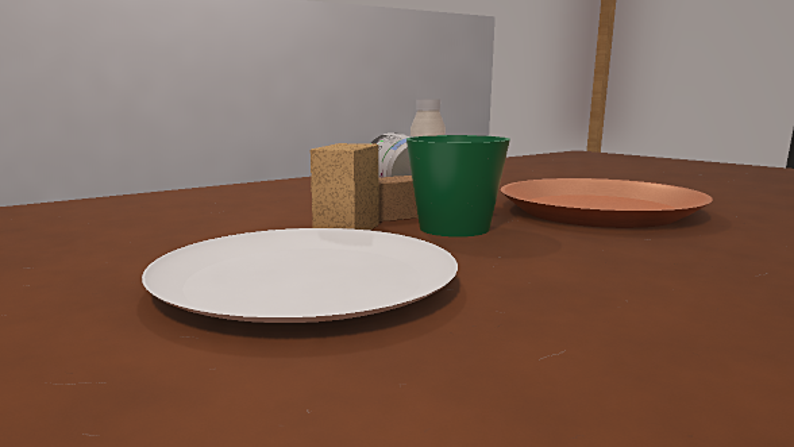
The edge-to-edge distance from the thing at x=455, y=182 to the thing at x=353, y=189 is 1.0 inches.
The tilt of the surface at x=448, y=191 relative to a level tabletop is 80°.
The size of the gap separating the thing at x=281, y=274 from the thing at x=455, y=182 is 2.6 inches.
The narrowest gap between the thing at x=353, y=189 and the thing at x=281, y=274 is 0.9 inches.
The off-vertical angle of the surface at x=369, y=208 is 0°.
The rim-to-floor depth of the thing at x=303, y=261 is 0.4 inches.
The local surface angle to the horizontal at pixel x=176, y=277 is 22°.
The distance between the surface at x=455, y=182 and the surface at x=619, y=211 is 5.8 inches.
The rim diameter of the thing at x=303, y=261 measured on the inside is 7.8 inches.
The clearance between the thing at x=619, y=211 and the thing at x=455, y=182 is 1.5 inches.
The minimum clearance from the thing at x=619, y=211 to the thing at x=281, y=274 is 6.4 inches.
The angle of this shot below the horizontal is 12°.
